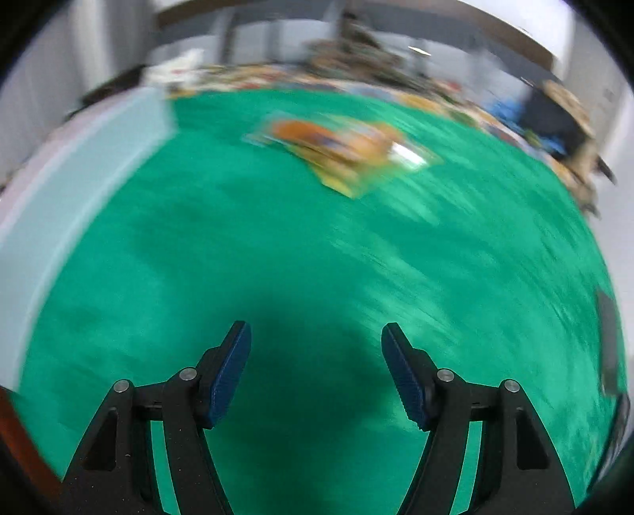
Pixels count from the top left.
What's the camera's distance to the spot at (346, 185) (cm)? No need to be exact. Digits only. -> 23
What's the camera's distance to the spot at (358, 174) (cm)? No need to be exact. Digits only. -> 24
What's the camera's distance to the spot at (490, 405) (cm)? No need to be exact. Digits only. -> 6
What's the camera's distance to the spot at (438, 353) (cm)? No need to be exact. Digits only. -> 14
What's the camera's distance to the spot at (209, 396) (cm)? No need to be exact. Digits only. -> 7
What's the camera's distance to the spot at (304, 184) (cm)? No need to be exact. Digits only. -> 24
